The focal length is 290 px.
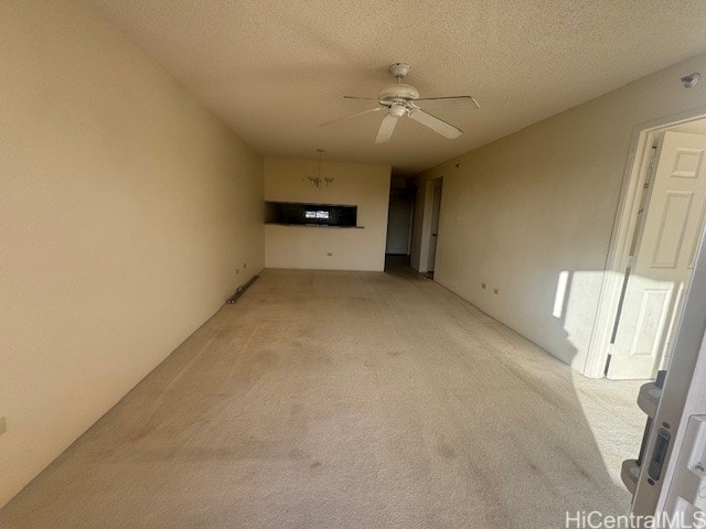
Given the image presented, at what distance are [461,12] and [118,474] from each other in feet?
9.74

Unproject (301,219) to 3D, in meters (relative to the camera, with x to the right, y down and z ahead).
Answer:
(-1.22, -1.06, 6.96)

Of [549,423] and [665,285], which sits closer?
[549,423]

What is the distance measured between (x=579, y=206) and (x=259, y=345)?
3.22m

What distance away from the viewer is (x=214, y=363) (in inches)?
97.7

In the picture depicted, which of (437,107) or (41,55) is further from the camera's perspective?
(437,107)

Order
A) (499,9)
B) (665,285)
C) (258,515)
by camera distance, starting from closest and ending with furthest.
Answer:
(258,515) → (499,9) → (665,285)

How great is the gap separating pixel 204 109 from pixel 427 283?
4.54 meters

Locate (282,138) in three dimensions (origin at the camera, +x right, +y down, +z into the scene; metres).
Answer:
(-1.05, -1.90, 4.42)

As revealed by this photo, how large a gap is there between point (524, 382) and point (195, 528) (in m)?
2.36

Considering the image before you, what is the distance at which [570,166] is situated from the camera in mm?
2748

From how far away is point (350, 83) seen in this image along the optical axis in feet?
8.00

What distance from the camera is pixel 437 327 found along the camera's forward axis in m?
3.50

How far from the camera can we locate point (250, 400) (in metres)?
2.02

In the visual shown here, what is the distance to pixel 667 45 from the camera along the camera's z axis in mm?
1765

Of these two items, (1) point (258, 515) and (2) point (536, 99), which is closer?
(1) point (258, 515)

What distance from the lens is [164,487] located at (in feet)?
4.51

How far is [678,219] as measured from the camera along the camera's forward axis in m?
2.29

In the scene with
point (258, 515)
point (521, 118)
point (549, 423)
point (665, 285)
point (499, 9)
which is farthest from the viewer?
point (521, 118)

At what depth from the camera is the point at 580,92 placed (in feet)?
7.94

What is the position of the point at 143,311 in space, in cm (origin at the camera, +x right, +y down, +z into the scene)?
(-157, 35, 220)

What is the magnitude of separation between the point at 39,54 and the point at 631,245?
152 inches

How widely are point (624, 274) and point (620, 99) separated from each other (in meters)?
1.38
